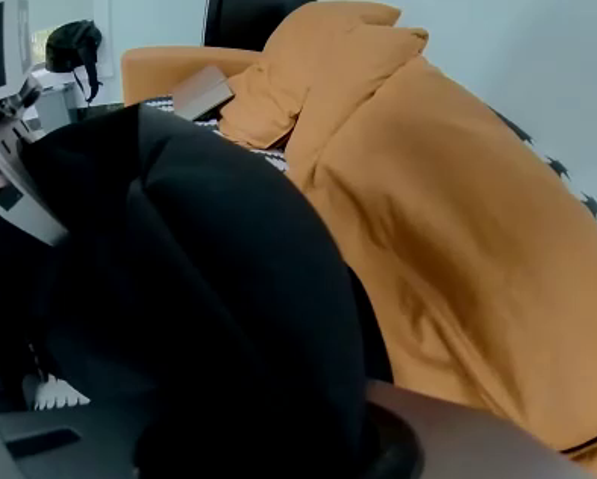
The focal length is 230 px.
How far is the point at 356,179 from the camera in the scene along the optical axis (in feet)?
0.852

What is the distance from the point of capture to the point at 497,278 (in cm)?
14.7

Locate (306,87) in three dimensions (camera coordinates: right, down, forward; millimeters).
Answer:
(20, -330, 446)

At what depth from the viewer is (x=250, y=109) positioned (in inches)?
19.64

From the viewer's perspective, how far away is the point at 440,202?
19.1cm

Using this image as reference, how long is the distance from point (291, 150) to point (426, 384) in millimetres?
475

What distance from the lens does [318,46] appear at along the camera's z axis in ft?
1.356

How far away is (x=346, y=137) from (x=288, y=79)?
11.41 inches

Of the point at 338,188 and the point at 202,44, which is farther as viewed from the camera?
the point at 202,44

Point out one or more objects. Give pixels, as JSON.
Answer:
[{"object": "black fabric", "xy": [199, 279]}]

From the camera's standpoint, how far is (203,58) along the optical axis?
22.81 inches

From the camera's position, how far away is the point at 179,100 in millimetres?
537

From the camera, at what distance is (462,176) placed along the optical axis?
181 millimetres

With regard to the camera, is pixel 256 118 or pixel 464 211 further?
pixel 256 118

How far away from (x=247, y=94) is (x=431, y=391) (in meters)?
0.650

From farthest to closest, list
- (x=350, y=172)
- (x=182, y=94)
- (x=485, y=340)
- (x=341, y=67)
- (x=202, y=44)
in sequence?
(x=202, y=44) > (x=182, y=94) > (x=341, y=67) > (x=350, y=172) > (x=485, y=340)

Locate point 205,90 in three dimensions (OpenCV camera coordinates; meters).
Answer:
(-0.232, -0.382, 0.499)

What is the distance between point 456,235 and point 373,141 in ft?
0.500
